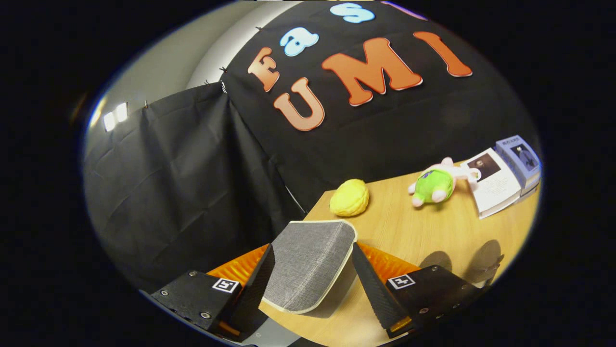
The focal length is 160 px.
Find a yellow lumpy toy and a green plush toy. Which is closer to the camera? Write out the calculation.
Yellow lumpy toy: at (350, 197), depth: about 55.6 cm
Green plush toy: at (435, 185), depth: about 33.2 cm
Depths: 33.2 < 55.6
Closer to the camera: green plush toy
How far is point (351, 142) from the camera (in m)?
0.78
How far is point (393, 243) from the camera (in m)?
0.38
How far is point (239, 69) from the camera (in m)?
0.86
